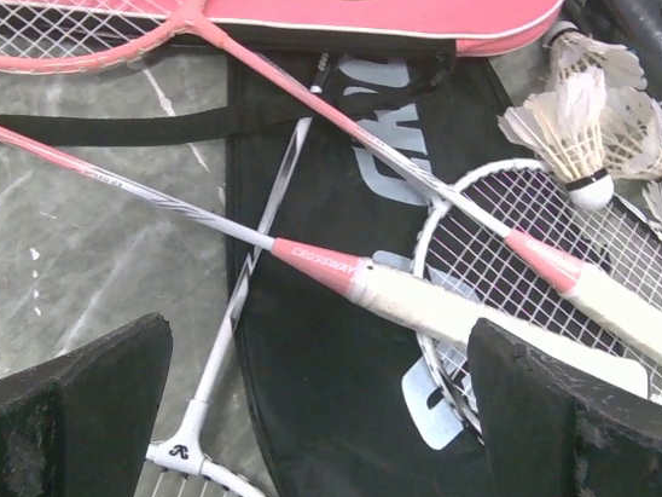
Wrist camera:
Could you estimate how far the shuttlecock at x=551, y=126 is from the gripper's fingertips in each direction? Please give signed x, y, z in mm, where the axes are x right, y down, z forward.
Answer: 132, -98, 157
